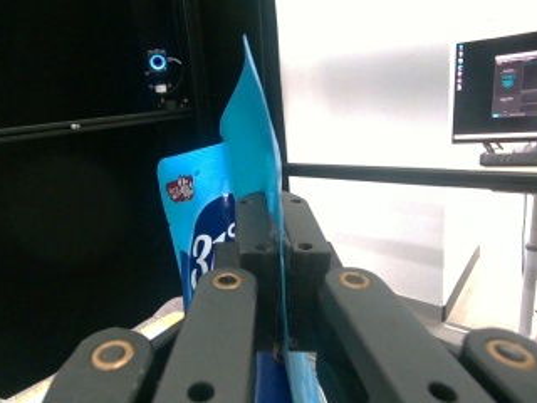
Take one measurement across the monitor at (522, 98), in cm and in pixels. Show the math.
Real size ≈ 34.5 cm
Edge pixels: (522, 34), (522, 140)
Apparent size = 140 - 34 = 106 px
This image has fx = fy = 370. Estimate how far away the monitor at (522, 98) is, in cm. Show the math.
Distance = focal length × real size / apparent size = 370 × 34.5 / 106 = 120.4 cm
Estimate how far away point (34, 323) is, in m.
1.236
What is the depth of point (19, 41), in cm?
108.8
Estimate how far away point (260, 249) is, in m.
0.082
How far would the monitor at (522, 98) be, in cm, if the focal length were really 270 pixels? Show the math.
Distance = focal length × real size / apparent size = 270 × 34.5 / 106 = 87.9 cm
